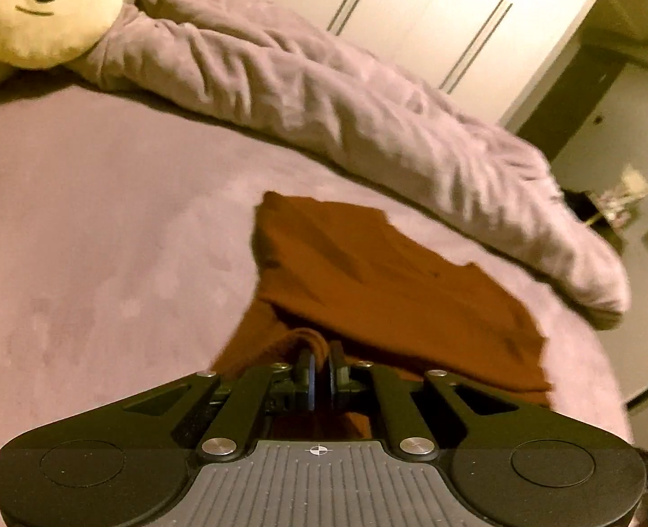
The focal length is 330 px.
Can you measure the brown knit sweater at (388, 281) to the spot at pixel (537, 392)?
=> 25.8 centimeters
Depth check: which is nearer the camera, the spot at pixel (289, 246) or the bed at (92, 241)?
=> The bed at (92, 241)
Is it the case that the spot at pixel (254, 22) is closer to the camera than the brown knit sweater at (388, 281)? Yes or no?
=> No
Estimate depth: the spot at pixel (438, 264).
=> 45.6 centimeters
Let me know whether the spot at pixel (537, 392) is farther from the camera than 50 centimeters. Yes or no?
=> No
Where along the depth axis is the spot at pixel (398, 190), counting from the camera?
=> 54.2 centimeters
